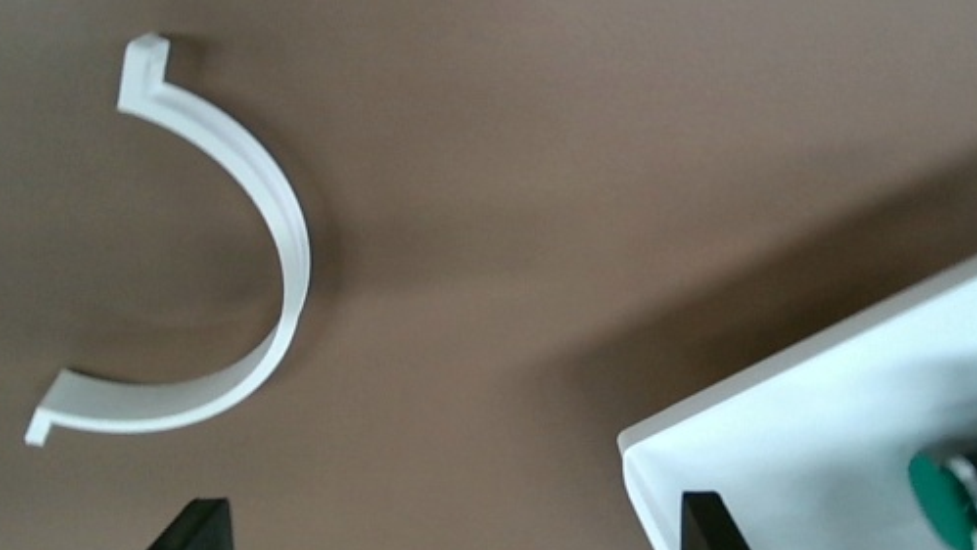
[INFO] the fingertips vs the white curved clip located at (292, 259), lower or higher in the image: Lower
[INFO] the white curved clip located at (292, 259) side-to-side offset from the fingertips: 8.1 cm to the left
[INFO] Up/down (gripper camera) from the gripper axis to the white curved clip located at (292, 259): Up
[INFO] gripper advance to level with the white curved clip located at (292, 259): 15.7 cm
